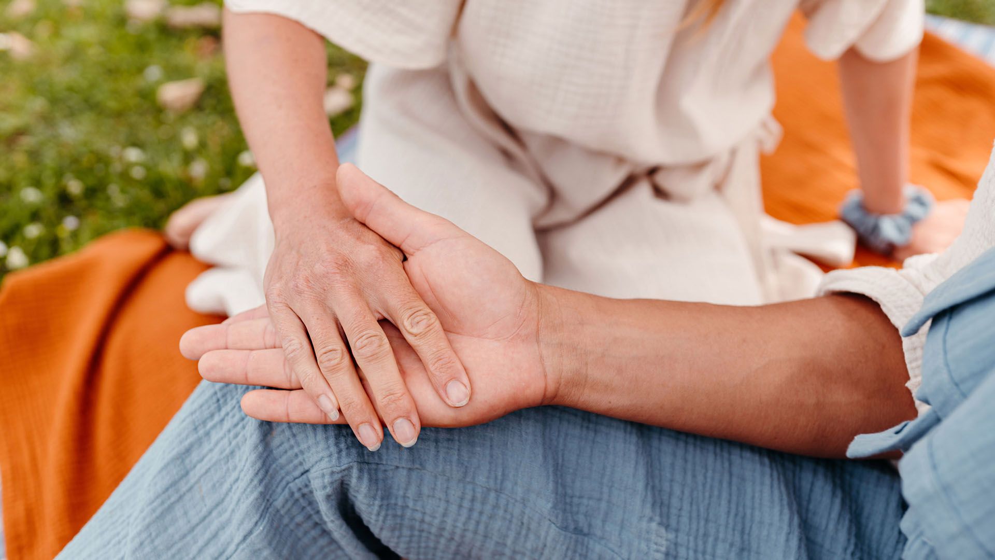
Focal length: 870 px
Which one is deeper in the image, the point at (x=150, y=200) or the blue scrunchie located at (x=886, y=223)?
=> the point at (x=150, y=200)
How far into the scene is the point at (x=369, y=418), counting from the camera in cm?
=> approx. 49.8 centimeters
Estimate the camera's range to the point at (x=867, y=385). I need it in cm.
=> approx. 54.6 centimeters
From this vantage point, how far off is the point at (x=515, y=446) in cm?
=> approx. 52.0 centimeters
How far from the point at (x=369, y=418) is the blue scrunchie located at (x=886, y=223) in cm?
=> approx. 61.2 centimeters
